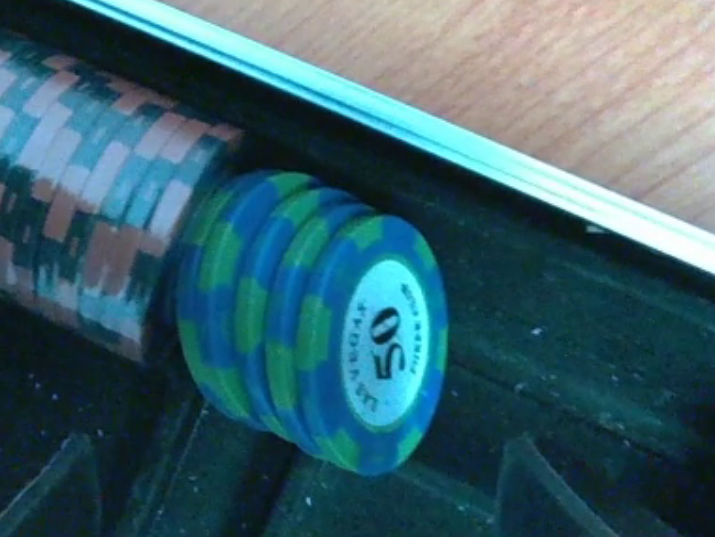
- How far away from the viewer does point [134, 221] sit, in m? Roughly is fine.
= 0.10
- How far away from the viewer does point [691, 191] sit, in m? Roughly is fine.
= 0.13
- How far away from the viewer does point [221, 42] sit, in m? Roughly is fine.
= 0.10
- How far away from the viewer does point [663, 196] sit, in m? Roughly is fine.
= 0.13
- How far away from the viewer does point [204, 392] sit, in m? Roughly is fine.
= 0.11
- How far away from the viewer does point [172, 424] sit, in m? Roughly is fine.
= 0.14
